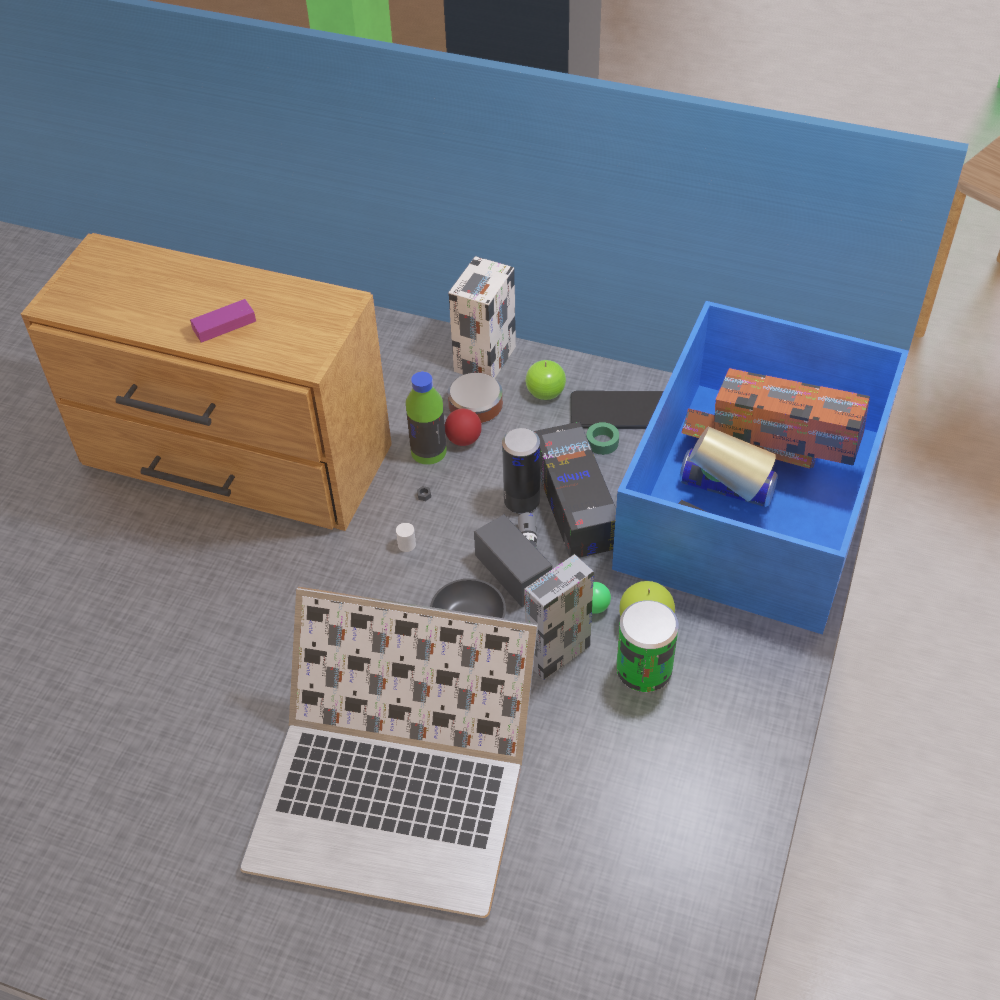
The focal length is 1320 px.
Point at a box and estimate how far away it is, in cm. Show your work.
Position in the image: (483, 317)
Opposite edges: (481, 258), (483, 373)
Apparent span = √((483 − 481)² + (373 − 258)²) = 115 px
Real span ≈ 17.9 cm
Distance from the camera = focal length × real span ÷ apparent span = 1320 × 17.9 ÷ 115 = 205.5 cm
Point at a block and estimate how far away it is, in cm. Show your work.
Position in the image: (509, 556)
Opposite edges: (492, 574), (528, 541)
Apparent span = √((528 − 492)² + (574 − 541)²) = 49 px
Real span ≈ 6.9 cm
Distance from the camera = focal length × real span ÷ apparent span = 1320 × 6.9 ÷ 49 = 185.9 cm
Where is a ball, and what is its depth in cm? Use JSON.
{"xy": [463, 427], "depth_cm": 197.6}
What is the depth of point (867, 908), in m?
2.30
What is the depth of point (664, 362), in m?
2.46
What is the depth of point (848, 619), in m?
2.69
